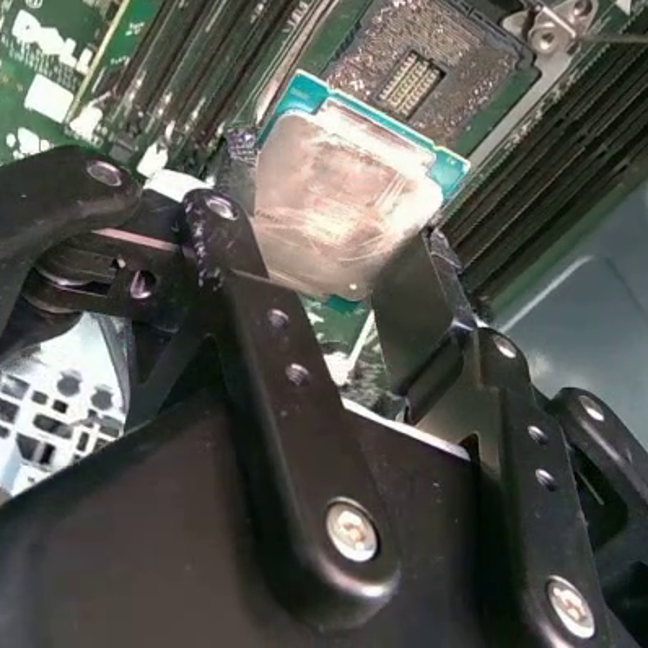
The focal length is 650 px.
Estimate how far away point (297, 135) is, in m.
0.135
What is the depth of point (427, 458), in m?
0.087
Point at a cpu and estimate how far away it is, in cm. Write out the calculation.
Pixel: (341, 201)
Edge pixels: (257, 153), (407, 239)
Size in the image = √((407 − 257)² + (239 − 153)²) = 173 px
Physical size ≈ 4.0 cm
Distance = focal length × physical size / size in the image = 650 × 4.0 / 173 = 15.0 cm
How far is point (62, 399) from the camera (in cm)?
29.6
